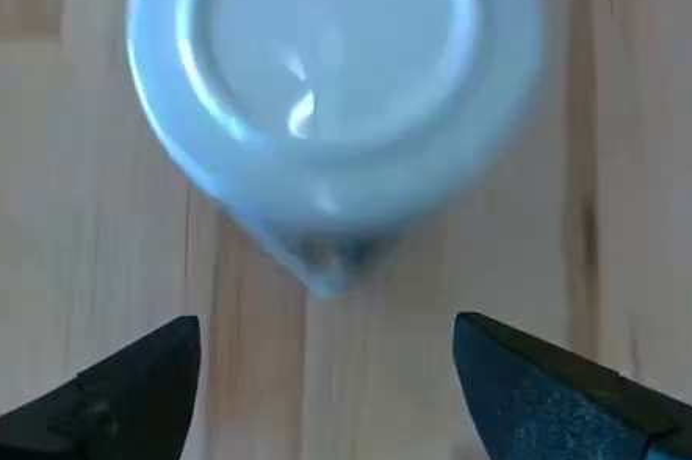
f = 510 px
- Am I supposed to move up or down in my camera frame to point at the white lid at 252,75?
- up
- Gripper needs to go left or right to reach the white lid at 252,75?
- left
